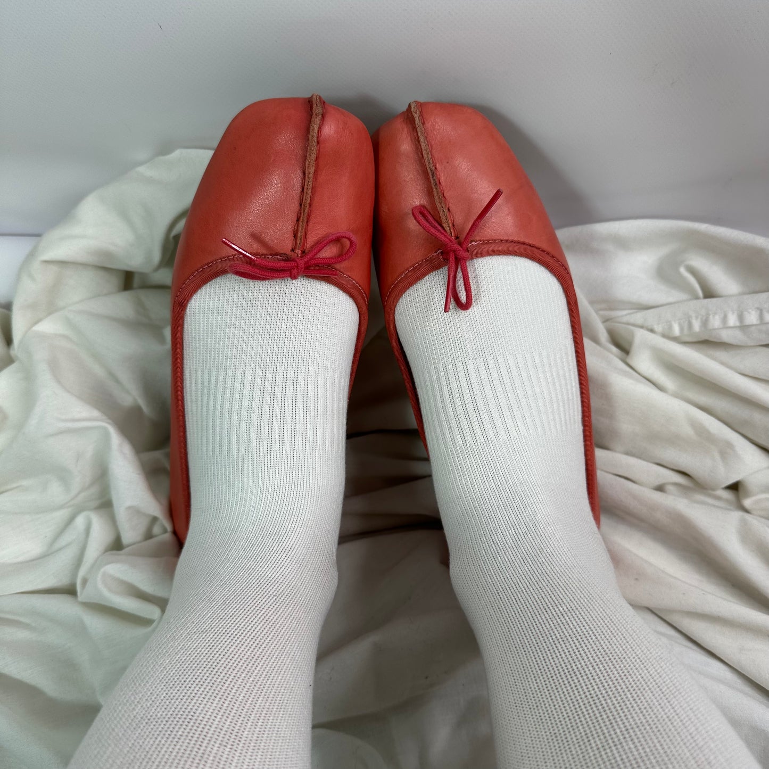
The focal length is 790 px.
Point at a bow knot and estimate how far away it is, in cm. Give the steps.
Position in the image: (292, 261)
Edge pixels: (228, 270), (354, 251)
Apparent span = sqrt((354 - 228)^2 + (270 - 251)^2) = 127 px
Physical span: about 5.6 cm
Distance = focal length * physical span / apparent span = 790 * 5.6 / 127 = 34.8 cm
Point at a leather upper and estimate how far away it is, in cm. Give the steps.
Position in the image: (275, 219)
Edge pixels: (174, 527), (324, 102)
Apparent span = sqrt((324 - 174)^2 + (527 - 102)^2) = 451 px
Physical span: about 20.2 cm
Distance = focal length * physical span / apparent span = 790 * 20.2 / 451 = 35.4 cm
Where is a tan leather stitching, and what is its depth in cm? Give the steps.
Position in the image: (309, 172)
Edge pixels: (298, 250), (318, 95)
Apparent span = sqrt((318 - 298)^2 + (250 - 95)^2) = 156 px
Physical span: about 6.9 cm
Distance = focal length * physical span / apparent span = 790 * 6.9 / 156 = 34.9 cm
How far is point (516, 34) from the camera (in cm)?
34.1
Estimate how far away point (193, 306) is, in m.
0.36
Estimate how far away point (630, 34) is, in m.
0.34
